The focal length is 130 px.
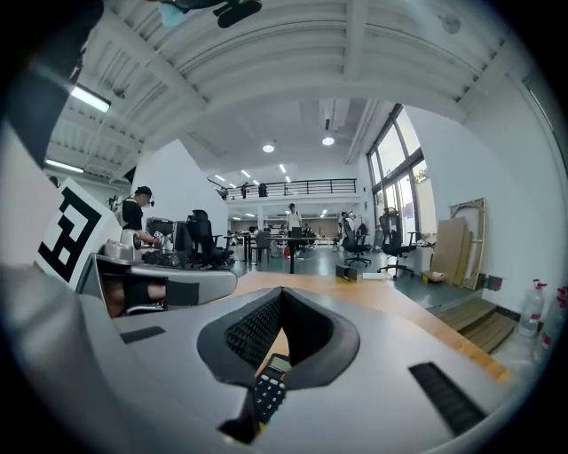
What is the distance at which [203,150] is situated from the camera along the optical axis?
6184mm

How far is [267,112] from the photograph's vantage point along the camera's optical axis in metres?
4.393

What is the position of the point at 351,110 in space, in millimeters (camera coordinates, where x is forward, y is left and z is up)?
(3686, -2443, 4167)

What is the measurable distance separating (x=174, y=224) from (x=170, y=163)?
154.0 centimetres

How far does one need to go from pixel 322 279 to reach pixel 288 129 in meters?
6.456

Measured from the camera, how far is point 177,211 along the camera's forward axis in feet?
9.385

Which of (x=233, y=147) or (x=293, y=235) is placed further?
(x=233, y=147)

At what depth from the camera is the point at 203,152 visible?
6.366 m

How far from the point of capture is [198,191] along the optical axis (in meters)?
3.839

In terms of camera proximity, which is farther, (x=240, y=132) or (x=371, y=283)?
(x=240, y=132)

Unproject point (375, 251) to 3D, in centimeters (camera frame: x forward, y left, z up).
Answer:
(432.8, -339.4, -100.4)

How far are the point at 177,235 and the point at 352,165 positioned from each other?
26.322 ft

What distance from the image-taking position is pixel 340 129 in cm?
478.4

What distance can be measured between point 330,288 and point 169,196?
3659mm

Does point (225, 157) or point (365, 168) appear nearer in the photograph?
point (365, 168)

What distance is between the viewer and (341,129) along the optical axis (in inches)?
190.01

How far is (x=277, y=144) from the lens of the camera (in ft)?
20.649
